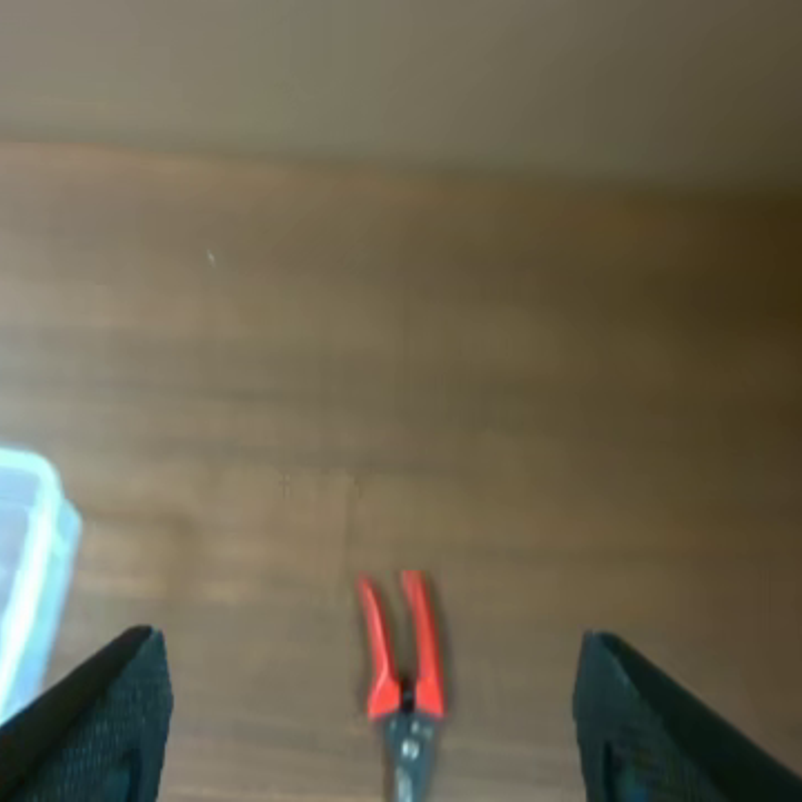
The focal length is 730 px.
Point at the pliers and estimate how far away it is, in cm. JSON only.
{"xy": [408, 698], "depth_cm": 48.5}
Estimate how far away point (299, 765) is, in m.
0.470
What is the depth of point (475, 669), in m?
0.503
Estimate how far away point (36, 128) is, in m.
0.623
